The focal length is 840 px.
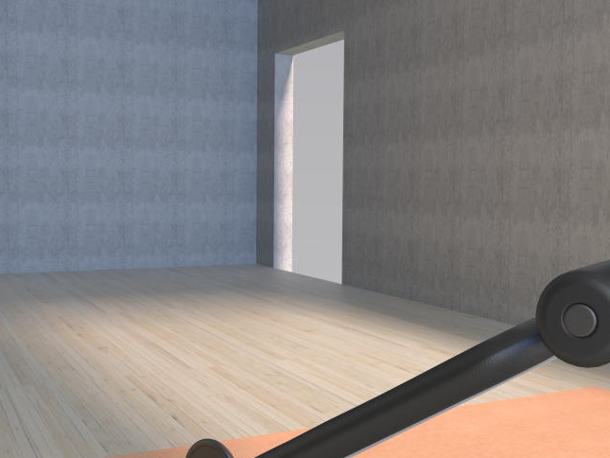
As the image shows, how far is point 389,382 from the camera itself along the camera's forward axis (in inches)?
136

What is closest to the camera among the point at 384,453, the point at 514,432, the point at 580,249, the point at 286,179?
the point at 384,453

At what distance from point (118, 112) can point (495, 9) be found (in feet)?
13.5

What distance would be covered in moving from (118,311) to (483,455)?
334 centimetres

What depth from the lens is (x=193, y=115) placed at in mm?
8217

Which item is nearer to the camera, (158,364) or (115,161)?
(158,364)

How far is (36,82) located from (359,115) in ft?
9.92

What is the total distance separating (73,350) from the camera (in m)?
4.15

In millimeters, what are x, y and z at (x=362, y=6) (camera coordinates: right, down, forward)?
(448, -1726, 6466)

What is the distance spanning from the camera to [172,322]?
497 cm

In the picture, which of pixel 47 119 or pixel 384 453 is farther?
pixel 47 119

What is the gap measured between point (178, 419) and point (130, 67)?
558 cm

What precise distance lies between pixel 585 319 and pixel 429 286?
5.05m

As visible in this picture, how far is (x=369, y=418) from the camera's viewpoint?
2.77 ft

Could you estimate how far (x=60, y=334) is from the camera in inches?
180

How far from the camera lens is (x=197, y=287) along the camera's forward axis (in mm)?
6631

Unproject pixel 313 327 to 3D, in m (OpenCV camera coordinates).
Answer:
(0.05, 0.56, 4.78)

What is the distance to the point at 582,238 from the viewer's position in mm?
4338

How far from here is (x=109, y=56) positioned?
25.8ft

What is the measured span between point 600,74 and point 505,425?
2.17 meters

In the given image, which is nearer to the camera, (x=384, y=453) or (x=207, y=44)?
(x=384, y=453)

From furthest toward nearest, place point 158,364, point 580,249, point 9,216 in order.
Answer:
point 9,216 → point 580,249 → point 158,364

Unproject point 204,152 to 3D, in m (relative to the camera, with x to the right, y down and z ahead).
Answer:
(-0.97, -0.74, 8.28)
